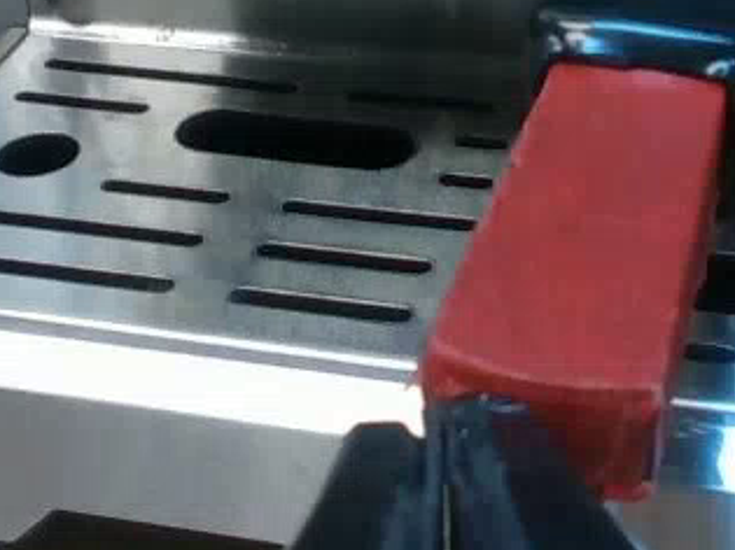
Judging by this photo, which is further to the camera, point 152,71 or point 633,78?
point 152,71

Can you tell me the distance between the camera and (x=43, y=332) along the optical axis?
24.6cm

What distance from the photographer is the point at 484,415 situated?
0.347 ft

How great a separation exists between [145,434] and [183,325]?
22mm

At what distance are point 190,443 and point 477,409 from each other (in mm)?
133

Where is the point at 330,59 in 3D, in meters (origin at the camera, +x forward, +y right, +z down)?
(0.334, -0.009, -0.051)

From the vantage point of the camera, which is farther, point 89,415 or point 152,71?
point 152,71

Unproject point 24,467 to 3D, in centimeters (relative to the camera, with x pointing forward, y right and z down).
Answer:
(24.5, -5.7, 3.2)

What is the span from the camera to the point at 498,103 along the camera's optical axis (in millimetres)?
310

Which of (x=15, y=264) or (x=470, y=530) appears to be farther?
(x=15, y=264)

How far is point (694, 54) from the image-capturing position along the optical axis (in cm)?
16.3

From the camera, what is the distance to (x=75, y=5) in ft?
1.139

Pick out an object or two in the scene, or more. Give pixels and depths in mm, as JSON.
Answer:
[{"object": "drip tray", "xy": [120, 192], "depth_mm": 288}]

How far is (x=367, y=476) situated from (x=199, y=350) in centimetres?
14.3

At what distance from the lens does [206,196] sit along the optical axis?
284 millimetres

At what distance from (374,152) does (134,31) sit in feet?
0.247

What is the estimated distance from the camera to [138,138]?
0.990ft

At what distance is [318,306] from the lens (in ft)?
0.837
